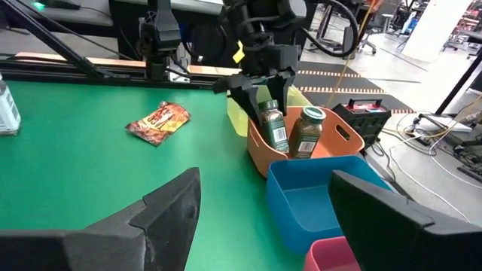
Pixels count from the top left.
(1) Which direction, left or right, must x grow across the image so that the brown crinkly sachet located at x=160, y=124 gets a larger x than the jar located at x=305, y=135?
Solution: Left
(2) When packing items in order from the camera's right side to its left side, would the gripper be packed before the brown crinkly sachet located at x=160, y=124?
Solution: Yes
